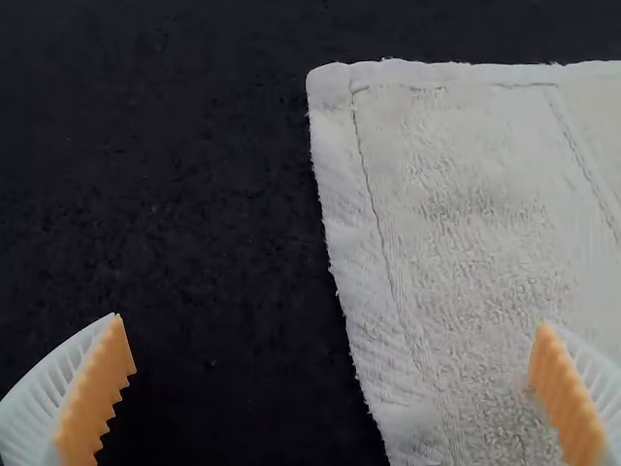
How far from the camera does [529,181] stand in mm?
145

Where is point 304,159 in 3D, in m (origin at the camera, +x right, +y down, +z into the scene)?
(-0.008, -0.022, 0.144)

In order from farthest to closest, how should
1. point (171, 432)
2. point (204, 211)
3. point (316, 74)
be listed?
point (316, 74), point (204, 211), point (171, 432)

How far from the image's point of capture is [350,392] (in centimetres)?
11.7

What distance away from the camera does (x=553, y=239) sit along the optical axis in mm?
137

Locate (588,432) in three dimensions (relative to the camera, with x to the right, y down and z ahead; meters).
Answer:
(0.045, 0.033, 0.079)

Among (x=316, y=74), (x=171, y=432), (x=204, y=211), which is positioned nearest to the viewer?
(x=171, y=432)

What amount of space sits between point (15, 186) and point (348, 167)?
0.335 feet

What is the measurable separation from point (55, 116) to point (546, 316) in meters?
0.158

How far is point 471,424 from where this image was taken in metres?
0.114

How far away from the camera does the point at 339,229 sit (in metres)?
0.134

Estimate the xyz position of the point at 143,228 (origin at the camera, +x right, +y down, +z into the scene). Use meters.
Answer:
(-0.050, -0.004, 0.132)

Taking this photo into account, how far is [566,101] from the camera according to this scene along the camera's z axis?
16.1 cm

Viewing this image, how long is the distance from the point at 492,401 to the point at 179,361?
0.242 ft

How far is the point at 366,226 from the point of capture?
13.5 cm

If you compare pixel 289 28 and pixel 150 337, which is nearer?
pixel 150 337

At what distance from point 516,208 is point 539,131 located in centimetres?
3.1

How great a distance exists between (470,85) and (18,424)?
0.155 metres

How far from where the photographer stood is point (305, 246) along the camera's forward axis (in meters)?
0.132

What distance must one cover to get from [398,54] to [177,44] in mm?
74

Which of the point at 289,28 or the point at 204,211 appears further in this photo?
the point at 289,28

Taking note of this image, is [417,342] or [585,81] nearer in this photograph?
[417,342]

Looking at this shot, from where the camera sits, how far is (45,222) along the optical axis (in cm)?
13.1
